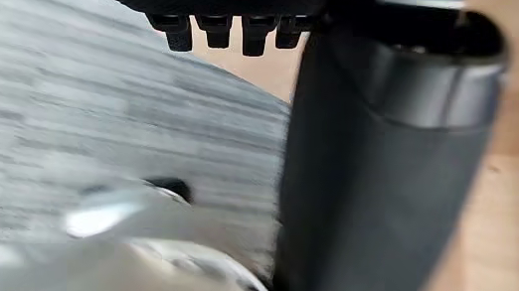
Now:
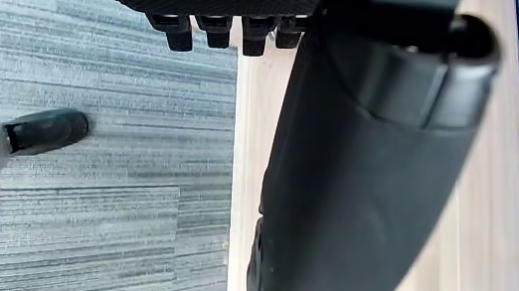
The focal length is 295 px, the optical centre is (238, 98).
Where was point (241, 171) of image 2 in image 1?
hidden
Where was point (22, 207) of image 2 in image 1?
hidden
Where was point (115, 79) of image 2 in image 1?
[216, 151]
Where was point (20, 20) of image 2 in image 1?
[146, 92]
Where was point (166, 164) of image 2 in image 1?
[253, 241]
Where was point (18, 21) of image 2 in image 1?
[144, 93]
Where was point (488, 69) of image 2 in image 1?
on the gripper
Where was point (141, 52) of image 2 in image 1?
[241, 126]
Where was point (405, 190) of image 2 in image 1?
on the gripper
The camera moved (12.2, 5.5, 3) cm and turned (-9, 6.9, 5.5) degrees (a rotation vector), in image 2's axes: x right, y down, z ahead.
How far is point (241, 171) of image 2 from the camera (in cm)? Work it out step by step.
In image 1: hidden, so can't triangulate
Depth ≈ 61.6 cm
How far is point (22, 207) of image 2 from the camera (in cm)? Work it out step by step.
In image 1: hidden, so can't triangulate
Depth ≈ 48.1 cm
